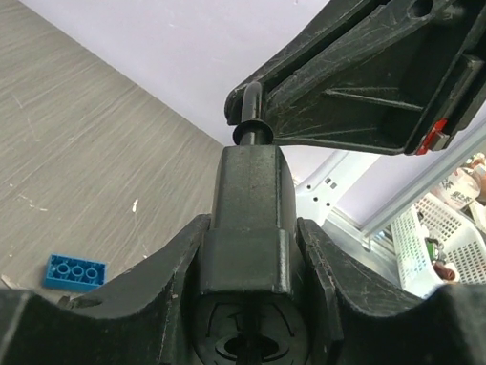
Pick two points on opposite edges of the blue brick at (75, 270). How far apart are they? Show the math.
Physical size ≈ 3.8 cm
Edges: (72, 290), (77, 258)
Apparent size = √((77 − 72)² + (290 − 258)²) = 32 px
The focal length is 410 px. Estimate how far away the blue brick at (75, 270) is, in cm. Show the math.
Distance = focal length × physical size / apparent size = 410 × 3.8 / 32 = 48.7 cm
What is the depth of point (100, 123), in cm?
69.7
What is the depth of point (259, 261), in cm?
9.2
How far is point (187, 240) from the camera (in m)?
0.11
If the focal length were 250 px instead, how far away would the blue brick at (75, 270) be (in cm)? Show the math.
Distance = focal length × physical size / apparent size = 250 × 3.8 / 32 = 29.7 cm
